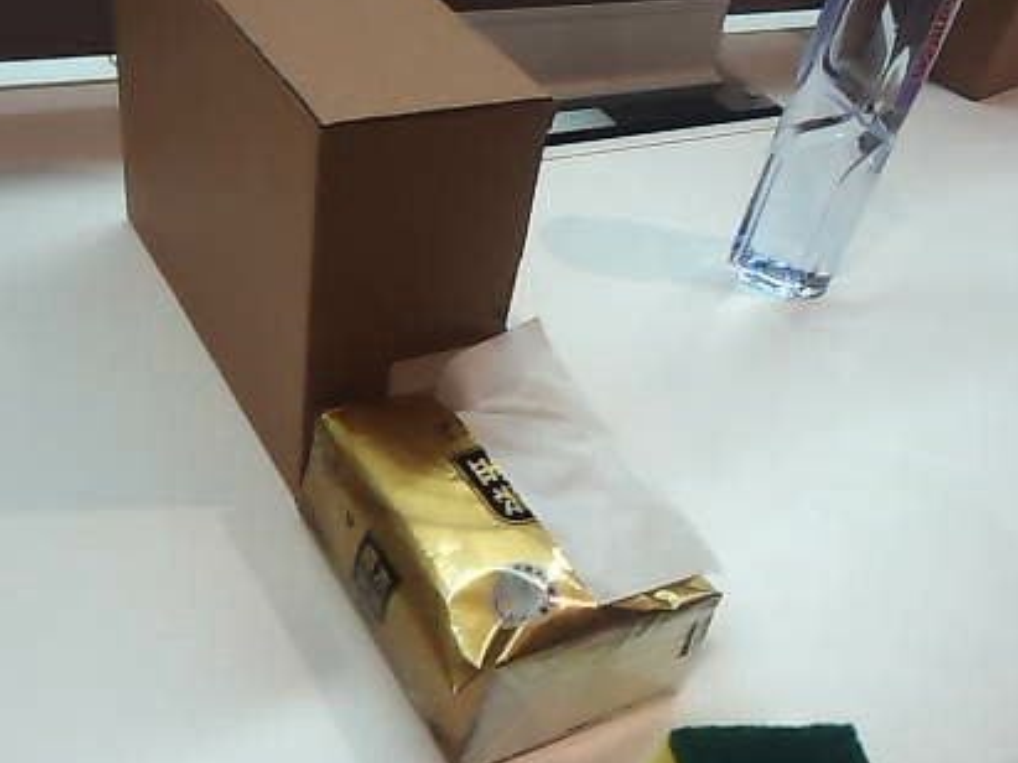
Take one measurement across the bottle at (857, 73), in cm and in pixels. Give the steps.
Physical size ≈ 6.0 cm
Opposite edges: (806, 54), (915, 96)
Size in the image = sqrt((915 - 806)^2 + (96 - 54)^2) = 117 px
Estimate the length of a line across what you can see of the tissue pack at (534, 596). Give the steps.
Physical size ≈ 13.6 cm
Opposite edges: (418, 396), (604, 715)
Size in the image = sqrt((604 - 418)^2 + (715 - 396)^2) = 369 px
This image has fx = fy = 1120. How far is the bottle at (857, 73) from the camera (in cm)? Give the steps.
Depth = focal length * physical size / size in the image = 1120 * 6.0 / 117 = 57.4 cm
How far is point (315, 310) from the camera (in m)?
0.405
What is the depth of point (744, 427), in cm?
55.8
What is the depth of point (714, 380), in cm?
58.4
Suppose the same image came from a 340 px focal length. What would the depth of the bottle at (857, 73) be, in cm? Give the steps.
Depth = focal length * physical size / size in the image = 340 * 6.0 / 117 = 17.4 cm
